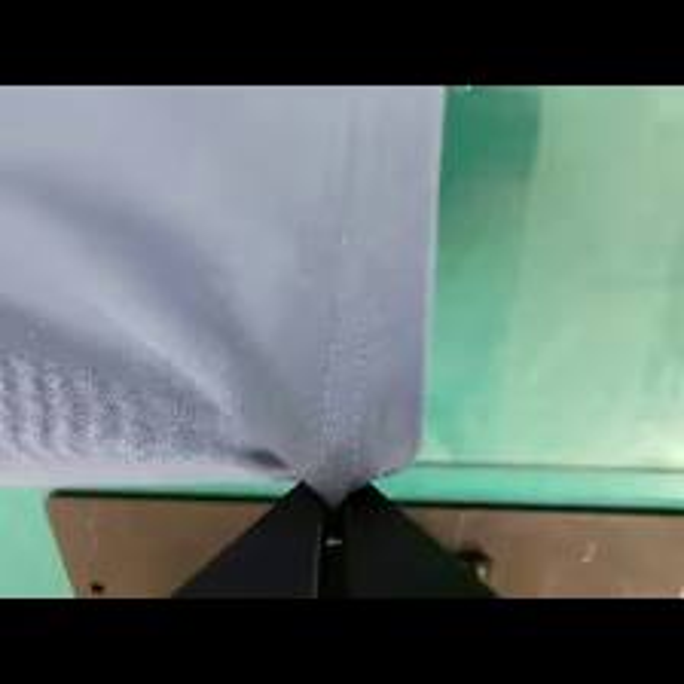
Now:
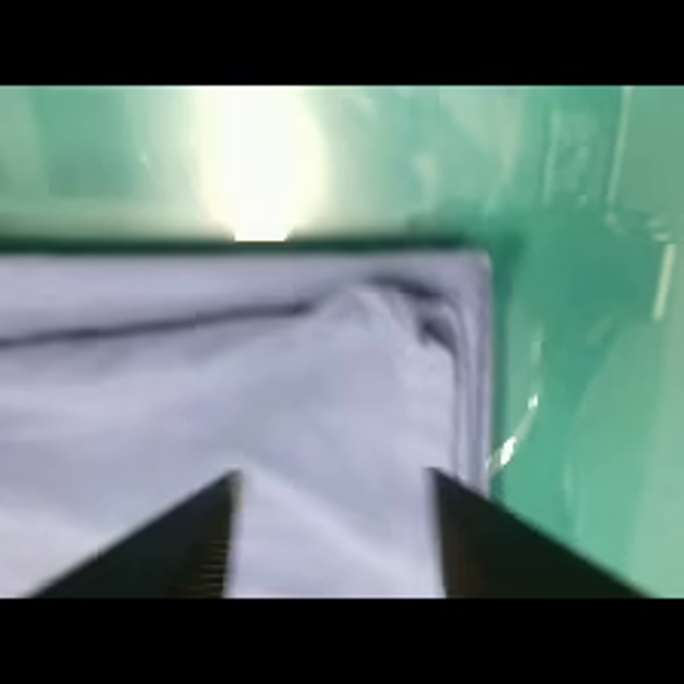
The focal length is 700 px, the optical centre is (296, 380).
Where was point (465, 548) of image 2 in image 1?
on the gripper
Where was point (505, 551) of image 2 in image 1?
on the gripper
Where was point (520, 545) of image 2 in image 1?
on the gripper
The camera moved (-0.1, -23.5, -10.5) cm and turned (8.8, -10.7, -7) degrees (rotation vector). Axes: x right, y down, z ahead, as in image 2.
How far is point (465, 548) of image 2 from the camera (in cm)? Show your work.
Match in image 1: it moves with the camera, so can't triangulate
Depth by eye ≈ 13.5 cm
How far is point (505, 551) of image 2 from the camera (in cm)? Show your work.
Match in image 1: it moves with the camera, so can't triangulate
Depth by eye ≈ 11.9 cm
